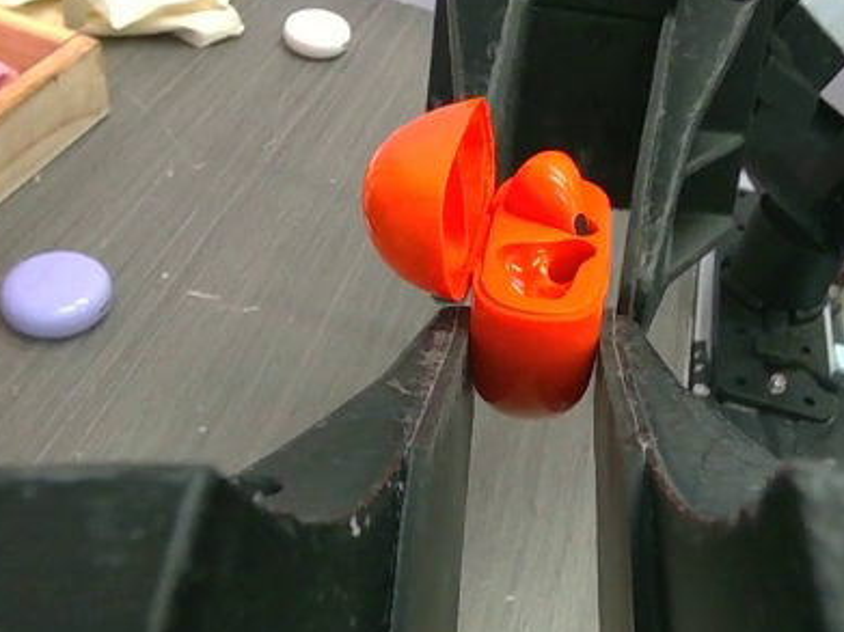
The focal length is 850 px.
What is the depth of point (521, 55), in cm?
21.1
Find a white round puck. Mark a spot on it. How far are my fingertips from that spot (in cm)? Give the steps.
Where the fingertips would meet: pixel (525, 328), depth ≈ 14.9 cm
White round puck: pixel (314, 33), depth ≈ 63.7 cm
Ahead = object depth − fingertip depth = 63.7 − 14.9 = 48.8 cm
Right of the fingertips ≈ -16.7 cm
Down from the fingertips ≈ -16.7 cm
Distance = √(ahead² + right² + down²) = √(48.8² + (-16.7)² + (-16.7)²) = 54.2 cm
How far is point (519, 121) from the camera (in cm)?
21.8
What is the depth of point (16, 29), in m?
0.497
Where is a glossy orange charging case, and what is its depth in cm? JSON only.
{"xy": [525, 244], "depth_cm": 13.5}
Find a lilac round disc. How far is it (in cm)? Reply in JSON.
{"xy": [55, 294], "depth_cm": 40.2}
